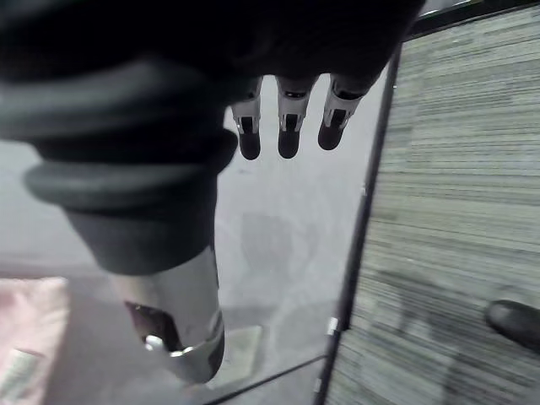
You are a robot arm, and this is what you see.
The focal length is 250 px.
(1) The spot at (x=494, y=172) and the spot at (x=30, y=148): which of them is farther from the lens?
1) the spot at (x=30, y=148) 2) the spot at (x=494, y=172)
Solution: 2)
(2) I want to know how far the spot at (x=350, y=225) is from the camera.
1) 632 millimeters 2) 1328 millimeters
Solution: 1)
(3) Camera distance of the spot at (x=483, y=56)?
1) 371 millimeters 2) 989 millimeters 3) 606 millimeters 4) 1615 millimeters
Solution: 3)
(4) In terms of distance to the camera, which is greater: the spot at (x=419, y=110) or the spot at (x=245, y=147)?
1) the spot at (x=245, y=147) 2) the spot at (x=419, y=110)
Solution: 2)
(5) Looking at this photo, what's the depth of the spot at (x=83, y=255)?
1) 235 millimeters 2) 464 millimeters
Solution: 1)
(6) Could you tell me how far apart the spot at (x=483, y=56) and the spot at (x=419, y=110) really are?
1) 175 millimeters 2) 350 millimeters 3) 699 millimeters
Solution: 1)
